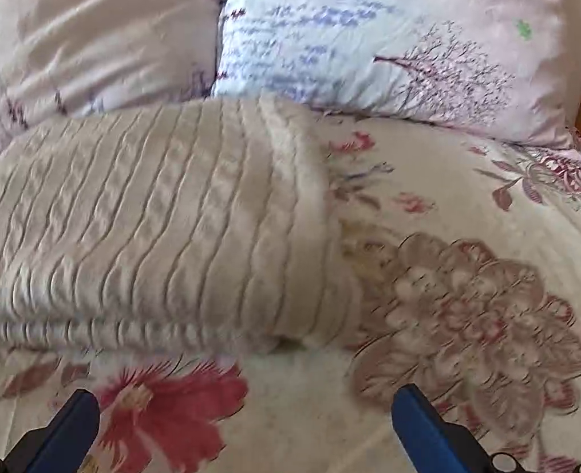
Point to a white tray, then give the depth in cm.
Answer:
no white tray visible
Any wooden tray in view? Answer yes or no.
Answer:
no
Quick one: depth of the bedspread @ <476, 318> in cm?
Answer:
15.7
